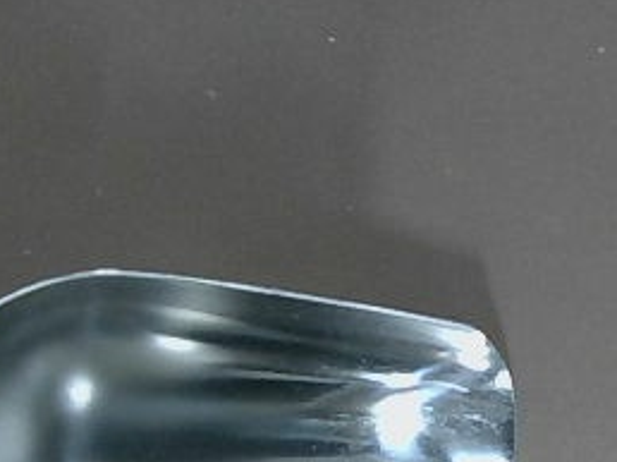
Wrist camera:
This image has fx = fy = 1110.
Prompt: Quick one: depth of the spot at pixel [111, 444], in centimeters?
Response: About 28.5 centimeters.

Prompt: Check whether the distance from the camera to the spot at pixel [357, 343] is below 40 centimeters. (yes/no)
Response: Yes.

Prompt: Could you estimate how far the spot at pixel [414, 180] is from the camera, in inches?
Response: About 11.5 inches.

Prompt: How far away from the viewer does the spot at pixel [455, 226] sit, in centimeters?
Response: About 29.2 centimeters.

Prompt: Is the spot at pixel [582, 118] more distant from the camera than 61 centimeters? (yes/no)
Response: No.

